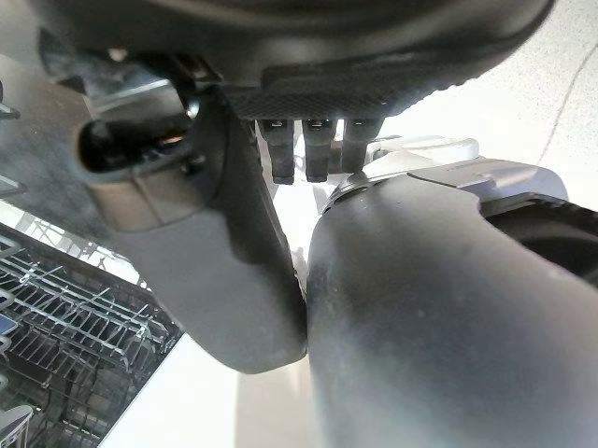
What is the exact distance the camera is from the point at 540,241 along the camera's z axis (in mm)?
72

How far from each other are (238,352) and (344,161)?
0.379 ft

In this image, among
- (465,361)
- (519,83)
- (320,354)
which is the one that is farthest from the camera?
(519,83)

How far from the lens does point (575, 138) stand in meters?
0.613

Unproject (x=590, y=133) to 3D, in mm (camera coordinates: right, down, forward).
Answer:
(633, -219, 605)

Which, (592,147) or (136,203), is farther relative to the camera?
(592,147)

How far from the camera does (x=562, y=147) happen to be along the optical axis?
24.63 inches

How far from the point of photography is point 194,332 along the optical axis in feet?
0.232

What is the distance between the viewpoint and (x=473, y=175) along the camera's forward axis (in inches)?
3.95

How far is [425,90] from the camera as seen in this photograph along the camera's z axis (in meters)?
0.062

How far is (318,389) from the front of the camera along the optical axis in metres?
0.061

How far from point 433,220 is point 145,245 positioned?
0.068 metres

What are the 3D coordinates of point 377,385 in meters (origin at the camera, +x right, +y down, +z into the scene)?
(0.014, 0.026, 0.049)

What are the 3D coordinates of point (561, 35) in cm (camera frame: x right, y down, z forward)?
(51.1, -38.6, 53.7)

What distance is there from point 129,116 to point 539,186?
118 millimetres

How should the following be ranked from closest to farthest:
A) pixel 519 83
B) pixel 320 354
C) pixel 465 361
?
pixel 465 361, pixel 320 354, pixel 519 83

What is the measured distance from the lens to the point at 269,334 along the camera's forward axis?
0.075 meters

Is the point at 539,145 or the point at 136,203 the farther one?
the point at 539,145

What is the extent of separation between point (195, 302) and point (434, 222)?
0.063 m

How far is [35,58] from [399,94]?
67 millimetres

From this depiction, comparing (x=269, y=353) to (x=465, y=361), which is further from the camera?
(x=269, y=353)

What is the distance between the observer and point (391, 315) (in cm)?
5.5
